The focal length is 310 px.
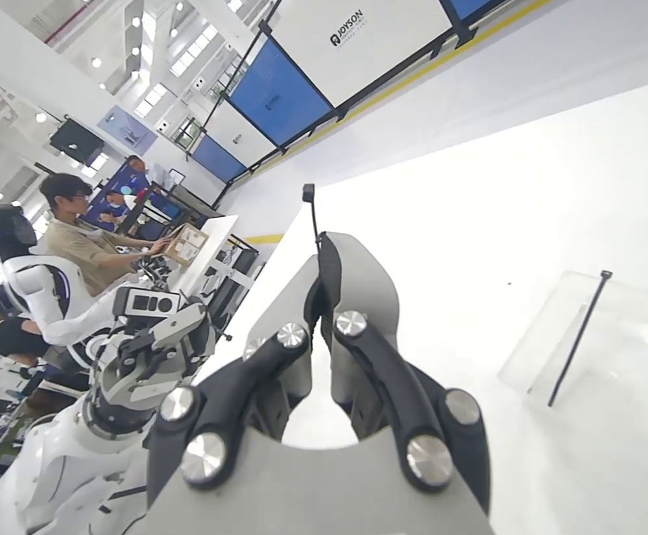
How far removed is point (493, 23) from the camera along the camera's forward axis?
5.532 ft

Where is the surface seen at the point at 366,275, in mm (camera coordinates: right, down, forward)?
(16, 2, 101)

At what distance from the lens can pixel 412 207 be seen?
16.68 inches

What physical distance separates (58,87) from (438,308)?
19.790 feet

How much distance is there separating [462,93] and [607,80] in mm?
696

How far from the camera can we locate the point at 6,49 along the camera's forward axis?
3.720m

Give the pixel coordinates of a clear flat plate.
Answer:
[622, 354]

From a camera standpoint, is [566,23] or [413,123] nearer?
[566,23]

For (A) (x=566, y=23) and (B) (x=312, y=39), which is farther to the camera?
(B) (x=312, y=39)

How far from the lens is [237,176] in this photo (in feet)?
16.382

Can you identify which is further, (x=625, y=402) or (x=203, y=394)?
(x=625, y=402)

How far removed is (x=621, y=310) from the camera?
0.201 m

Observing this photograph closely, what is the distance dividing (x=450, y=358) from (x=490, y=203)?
18.1cm

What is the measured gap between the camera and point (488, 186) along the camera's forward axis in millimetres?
341

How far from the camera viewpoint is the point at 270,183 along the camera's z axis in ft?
11.723

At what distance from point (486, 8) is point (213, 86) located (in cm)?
526.7

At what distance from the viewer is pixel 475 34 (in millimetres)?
1776

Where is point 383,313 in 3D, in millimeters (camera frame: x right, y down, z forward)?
(20, 15, 96)
